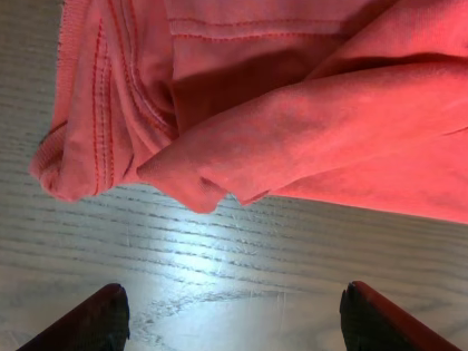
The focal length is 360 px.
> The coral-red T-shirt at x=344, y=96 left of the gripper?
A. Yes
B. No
B
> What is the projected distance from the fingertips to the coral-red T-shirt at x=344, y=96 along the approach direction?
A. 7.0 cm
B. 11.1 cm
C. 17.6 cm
A
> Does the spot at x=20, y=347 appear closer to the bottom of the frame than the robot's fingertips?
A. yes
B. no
A
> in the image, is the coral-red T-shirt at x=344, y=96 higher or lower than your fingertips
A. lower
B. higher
B
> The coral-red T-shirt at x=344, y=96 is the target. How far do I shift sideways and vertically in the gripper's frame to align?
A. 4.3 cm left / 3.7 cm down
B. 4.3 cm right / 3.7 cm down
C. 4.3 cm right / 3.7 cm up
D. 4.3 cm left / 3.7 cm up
C
